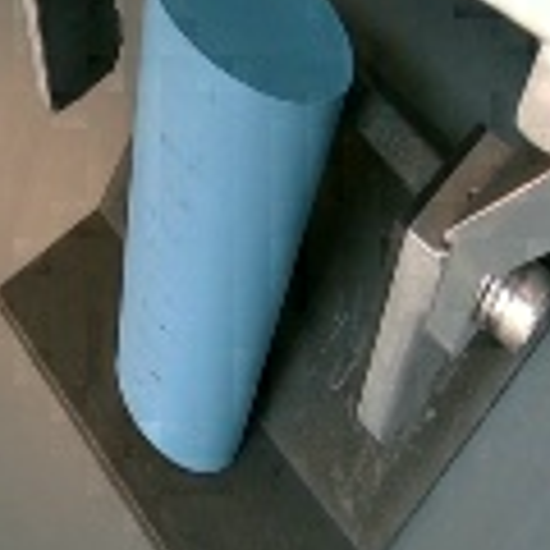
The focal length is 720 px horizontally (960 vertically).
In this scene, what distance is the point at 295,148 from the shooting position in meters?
0.13

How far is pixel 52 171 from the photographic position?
24.7 cm

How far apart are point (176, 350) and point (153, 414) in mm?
25

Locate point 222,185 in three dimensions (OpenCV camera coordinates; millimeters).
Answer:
(-10, -12, 133)

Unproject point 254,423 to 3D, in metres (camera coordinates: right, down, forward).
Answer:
(-0.006, 0.033, 0.207)

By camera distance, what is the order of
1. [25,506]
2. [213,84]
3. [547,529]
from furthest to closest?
[25,506] → [547,529] → [213,84]

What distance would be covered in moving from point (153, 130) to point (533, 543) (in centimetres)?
12.2

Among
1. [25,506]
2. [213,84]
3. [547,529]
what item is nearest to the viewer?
[213,84]

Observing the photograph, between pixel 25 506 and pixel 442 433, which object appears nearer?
pixel 442 433

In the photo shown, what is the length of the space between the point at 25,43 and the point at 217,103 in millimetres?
155

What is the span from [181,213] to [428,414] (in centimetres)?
8.2

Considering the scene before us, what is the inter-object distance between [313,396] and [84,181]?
0.10m

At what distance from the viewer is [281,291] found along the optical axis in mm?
158

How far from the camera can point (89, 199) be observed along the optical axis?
0.24m

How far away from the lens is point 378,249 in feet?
0.63

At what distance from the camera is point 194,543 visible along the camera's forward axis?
0.19m

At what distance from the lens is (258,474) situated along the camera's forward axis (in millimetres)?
200

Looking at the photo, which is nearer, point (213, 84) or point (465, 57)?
point (213, 84)

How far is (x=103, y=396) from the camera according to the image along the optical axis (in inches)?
7.91

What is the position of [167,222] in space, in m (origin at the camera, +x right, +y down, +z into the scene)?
(-0.022, -0.008, 0.145)

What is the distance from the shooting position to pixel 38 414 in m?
0.25

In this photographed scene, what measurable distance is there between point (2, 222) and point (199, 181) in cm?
15.1

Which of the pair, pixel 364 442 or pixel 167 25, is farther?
pixel 364 442
